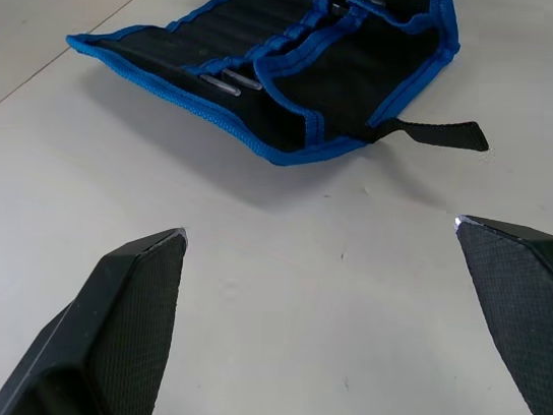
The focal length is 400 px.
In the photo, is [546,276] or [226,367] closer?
[546,276]

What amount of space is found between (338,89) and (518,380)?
6.62 inches

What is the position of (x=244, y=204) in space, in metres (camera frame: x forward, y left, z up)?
(0.180, 0.014, 0.001)

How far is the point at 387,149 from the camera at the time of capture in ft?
0.637

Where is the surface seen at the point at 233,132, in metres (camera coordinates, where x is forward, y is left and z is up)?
(0.168, 0.018, 0.031)

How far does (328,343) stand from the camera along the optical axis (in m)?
0.141

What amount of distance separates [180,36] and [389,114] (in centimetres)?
14.6

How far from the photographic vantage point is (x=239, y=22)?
0.860 ft

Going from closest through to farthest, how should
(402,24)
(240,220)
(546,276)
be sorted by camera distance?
(546,276)
(240,220)
(402,24)

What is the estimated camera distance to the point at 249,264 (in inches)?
6.35

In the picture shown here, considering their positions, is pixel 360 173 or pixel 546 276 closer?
pixel 546 276

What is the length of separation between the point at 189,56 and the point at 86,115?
68 mm

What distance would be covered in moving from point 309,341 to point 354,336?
1.6 centimetres

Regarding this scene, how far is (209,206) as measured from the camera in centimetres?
18.0

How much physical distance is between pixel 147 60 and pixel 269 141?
9.0 cm

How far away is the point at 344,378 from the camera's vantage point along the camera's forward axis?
0.435 ft

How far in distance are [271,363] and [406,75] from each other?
0.552ft

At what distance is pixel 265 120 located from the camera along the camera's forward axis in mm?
183

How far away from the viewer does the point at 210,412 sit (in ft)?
0.402

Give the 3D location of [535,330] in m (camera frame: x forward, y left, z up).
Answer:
(0.070, -0.046, -0.022)

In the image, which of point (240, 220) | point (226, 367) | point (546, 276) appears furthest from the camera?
point (240, 220)

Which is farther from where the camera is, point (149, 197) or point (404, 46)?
point (404, 46)

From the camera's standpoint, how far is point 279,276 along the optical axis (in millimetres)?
158
